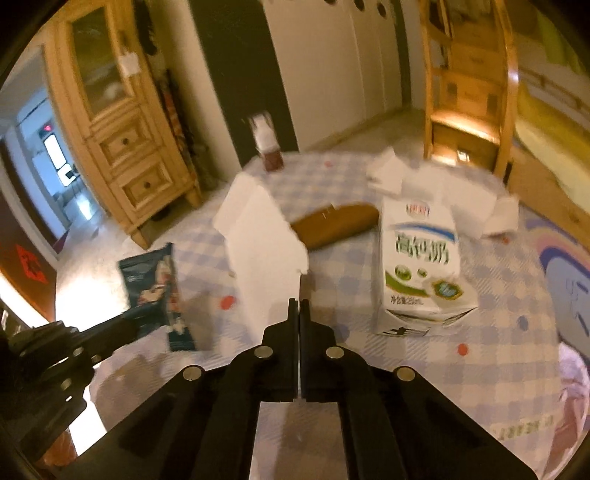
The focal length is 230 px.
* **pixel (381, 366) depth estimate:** 131 mm
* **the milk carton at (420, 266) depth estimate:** 138 mm
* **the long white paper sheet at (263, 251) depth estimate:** 176 mm
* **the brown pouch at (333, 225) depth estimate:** 208 mm
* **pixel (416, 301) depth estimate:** 119 mm
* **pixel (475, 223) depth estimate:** 172 mm
